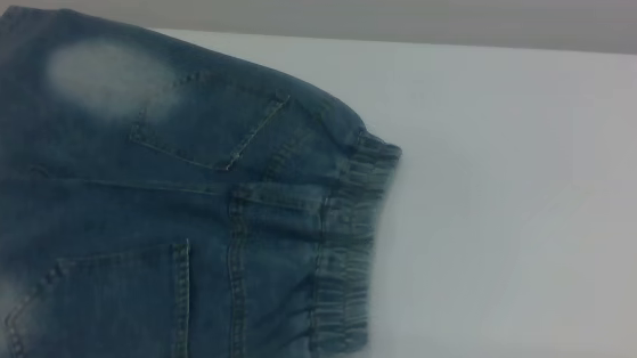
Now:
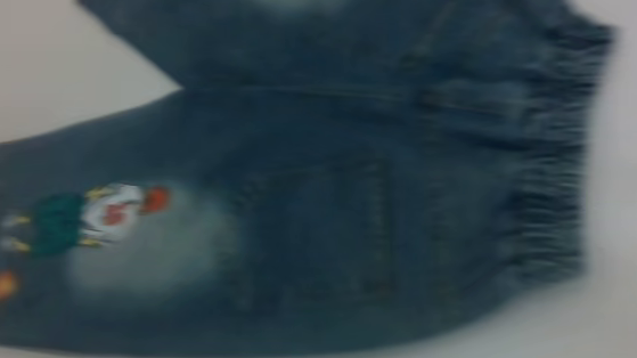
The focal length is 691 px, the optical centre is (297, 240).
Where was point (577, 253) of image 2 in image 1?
[361, 326]
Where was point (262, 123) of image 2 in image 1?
[75, 212]
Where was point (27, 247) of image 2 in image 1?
out of view
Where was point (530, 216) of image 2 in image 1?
[323, 296]
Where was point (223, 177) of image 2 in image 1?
[27, 259]
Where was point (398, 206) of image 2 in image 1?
[202, 288]
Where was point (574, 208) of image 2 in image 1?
[360, 289]
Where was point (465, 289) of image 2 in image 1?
out of view
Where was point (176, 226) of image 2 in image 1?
out of view
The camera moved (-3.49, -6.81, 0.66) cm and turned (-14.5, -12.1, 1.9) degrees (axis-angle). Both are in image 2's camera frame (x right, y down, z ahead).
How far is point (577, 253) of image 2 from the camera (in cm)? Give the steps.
Same point in image 1: (361, 326)
Lens distortion: small
With the camera's turn undone = (361, 326) rotated by (14.5, 12.1, -1.9) degrees = (514, 145)
Parallax in y = 145 - 253 = -108 px
Pixels from centre = 145 - 240 = -95 px
Depth = (focal length * move down - pixels from centre * move ahead) / parallax = (691 * (-6.81) - (-95) * 0.66) / (-108) = (-4705.71 - (-62.7)) / (-108) = -4643.01 / (-108) = 43.0 cm
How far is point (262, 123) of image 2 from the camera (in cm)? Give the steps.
Same point in image 1: (75, 212)
Lens distortion: small
With the camera's turn undone = (75, 212) rotated by (14.5, 12.1, -1.9) degrees = (219, 41)
Parallax in y = 41 - 123 = -82 px
Pixels from centre = 41 - 240 = -199 px
Depth = (focal length * move down - pixels from centre * move ahead) / parallax = (691 * (-6.81) - (-199) * 0.66) / (-82) = (-4705.71 - (-131.34)) / (-82) = -4574.37 / (-82) = 55.8 cm
